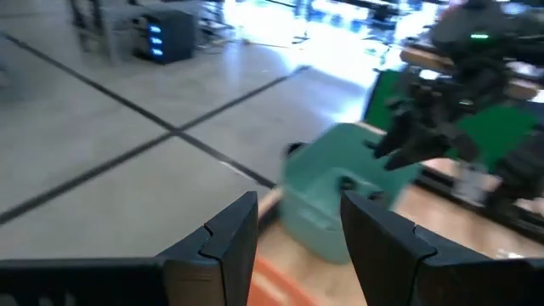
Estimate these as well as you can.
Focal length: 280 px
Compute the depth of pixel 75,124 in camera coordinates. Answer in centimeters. It's about 193.5 centimeters away.
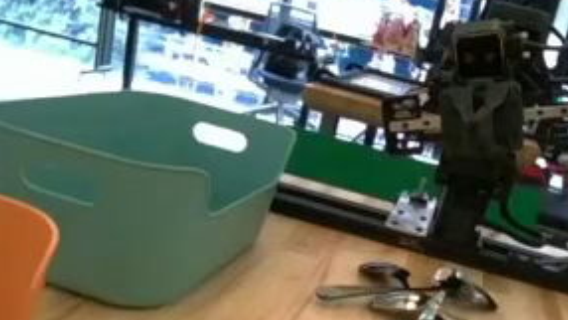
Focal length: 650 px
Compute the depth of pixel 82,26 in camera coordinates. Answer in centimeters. It's about 511.5 centimeters away.
